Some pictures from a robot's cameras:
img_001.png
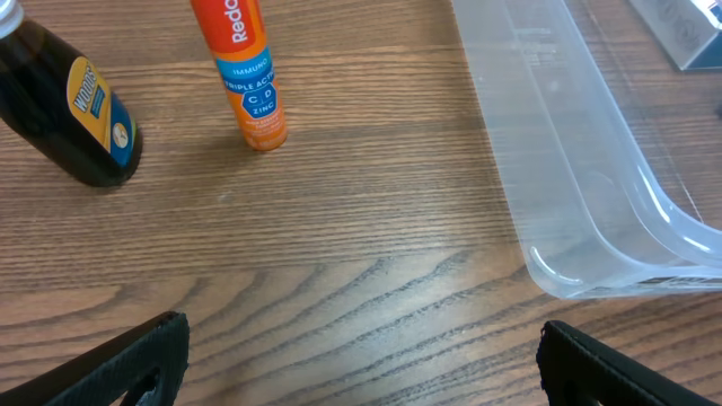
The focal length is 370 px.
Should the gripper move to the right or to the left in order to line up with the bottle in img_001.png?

left

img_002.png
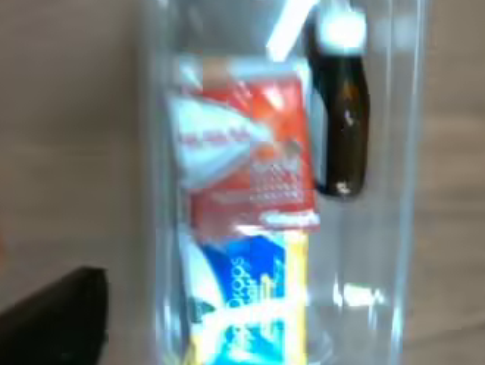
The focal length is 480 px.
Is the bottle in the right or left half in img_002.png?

right

